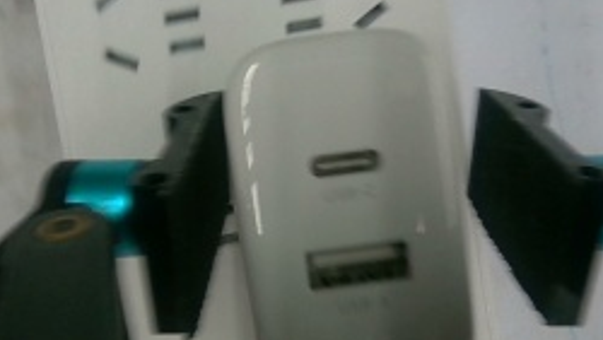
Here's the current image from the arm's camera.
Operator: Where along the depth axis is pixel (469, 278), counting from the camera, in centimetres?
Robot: 8.5 centimetres from the camera.
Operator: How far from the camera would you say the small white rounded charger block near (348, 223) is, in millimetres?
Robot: The camera is 84 millimetres from the small white rounded charger block near (348, 223).
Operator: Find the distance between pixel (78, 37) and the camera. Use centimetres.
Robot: The camera is 11.2 centimetres from pixel (78, 37).
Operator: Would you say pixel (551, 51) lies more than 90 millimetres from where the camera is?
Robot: Yes.
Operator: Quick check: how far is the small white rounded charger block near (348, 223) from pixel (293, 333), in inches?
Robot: The distance is about 0.8 inches.
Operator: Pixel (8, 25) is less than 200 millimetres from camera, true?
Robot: Yes.
